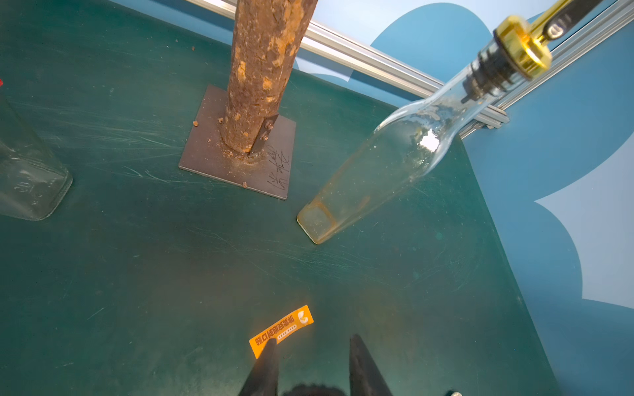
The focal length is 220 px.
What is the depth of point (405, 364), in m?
0.317
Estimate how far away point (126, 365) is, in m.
0.197
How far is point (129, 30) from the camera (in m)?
0.306
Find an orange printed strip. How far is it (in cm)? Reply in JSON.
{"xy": [298, 319], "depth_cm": 27.3}
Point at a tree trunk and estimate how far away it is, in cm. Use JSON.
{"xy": [271, 22], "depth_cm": 16.5}
